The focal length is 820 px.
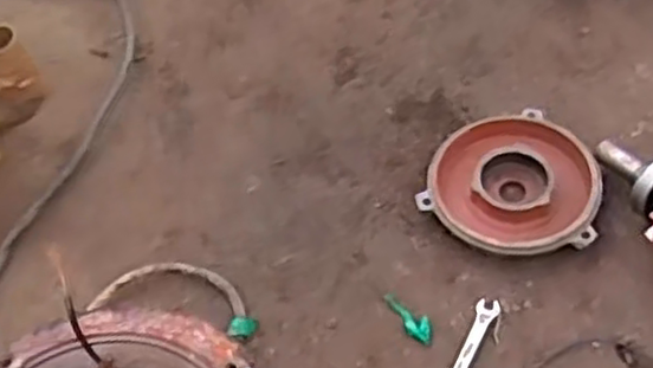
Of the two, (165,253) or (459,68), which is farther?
(459,68)

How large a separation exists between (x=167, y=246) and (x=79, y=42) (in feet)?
1.166

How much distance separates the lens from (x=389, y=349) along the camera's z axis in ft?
2.658

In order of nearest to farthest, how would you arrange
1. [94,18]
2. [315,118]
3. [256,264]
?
[256,264] → [315,118] → [94,18]

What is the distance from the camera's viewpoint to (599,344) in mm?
794

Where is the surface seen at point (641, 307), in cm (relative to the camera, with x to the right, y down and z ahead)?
(31.3, 12.2, 81.0)

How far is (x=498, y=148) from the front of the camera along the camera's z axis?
91.0cm

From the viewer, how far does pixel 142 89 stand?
1035 mm

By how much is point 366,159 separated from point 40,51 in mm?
466

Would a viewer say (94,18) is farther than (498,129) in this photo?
Yes

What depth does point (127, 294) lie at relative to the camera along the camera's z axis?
2.860 feet

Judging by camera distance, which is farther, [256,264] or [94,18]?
[94,18]

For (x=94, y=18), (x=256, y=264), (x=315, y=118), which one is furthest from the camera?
(x=94, y=18)

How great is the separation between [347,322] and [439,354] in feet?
0.325

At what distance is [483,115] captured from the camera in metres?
0.973

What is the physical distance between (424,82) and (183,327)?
65.0cm

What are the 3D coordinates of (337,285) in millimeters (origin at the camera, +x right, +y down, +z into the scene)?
(12, 107, 866)

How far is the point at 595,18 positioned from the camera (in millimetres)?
1092

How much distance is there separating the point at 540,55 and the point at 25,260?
2.181ft

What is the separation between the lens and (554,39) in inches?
41.86

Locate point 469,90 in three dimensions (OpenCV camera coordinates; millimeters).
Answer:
(173, -113, 999)

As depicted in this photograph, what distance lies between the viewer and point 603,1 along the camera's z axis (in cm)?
111.0

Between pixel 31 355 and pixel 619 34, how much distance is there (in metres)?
0.870
